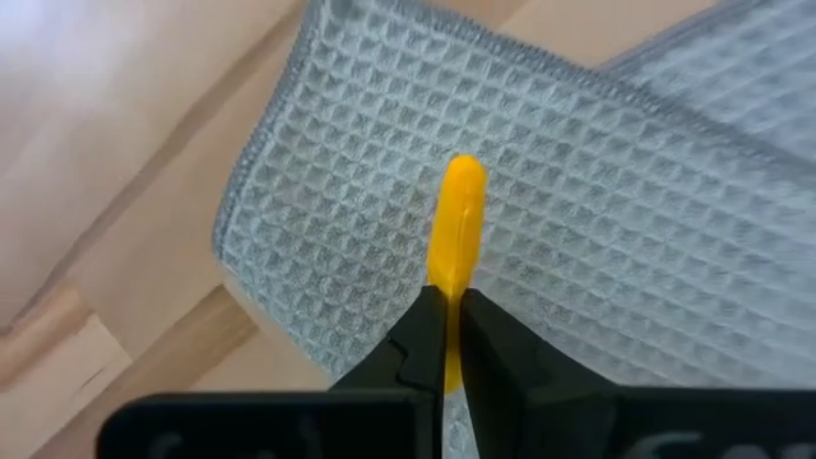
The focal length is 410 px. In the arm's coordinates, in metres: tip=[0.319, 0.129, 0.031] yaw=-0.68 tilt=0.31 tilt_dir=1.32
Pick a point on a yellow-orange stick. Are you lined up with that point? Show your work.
Yellow-orange stick: at (455, 230)
Going straight down, the gripper lands at: (457, 267)
Error right in the picture ~ 0.001 m
Error up in the picture ~ 0.020 m
Picture right, in the arm's axes = (cos(yaw), sin(yaw)) = (cos(-0.68), sin(-0.68)) = (0.778, -0.629)
Picture up, in the arm's axes = (-sin(yaw), cos(yaw)) = (0.629, 0.778)
Move = error right * picture right + error up * picture up = 0.001 * (0.778, -0.629) + 0.020 * (0.629, 0.778) = (0.013, 0.015) m
Goal = tip + move = (0.319, 0.129) + (0.013, 0.015) = (0.332, 0.144) m
Length of the move = sqrt(0.013**2 + 0.015**2) = 0.01985 m
Lined up (within 0.02 m)? 0.01985 < 0.02, so yes
